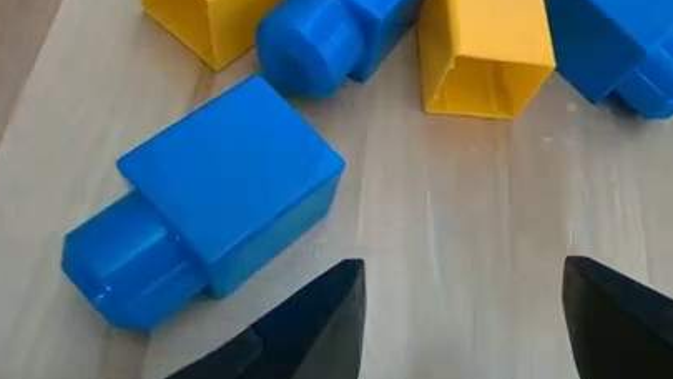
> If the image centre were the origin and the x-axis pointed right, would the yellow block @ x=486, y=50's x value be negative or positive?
Positive
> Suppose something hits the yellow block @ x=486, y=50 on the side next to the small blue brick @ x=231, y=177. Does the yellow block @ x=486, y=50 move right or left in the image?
Right
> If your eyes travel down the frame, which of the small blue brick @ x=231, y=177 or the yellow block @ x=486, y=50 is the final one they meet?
The small blue brick
